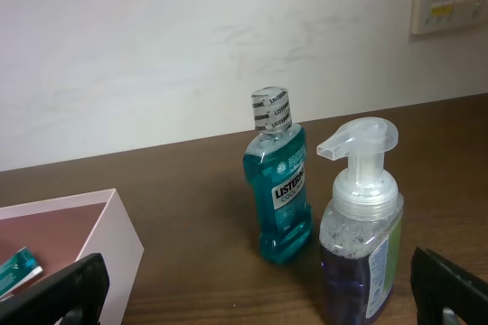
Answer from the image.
With respect to the gripper tips, the lateral displacement of the mouthwash bottle is 27 mm to the right.
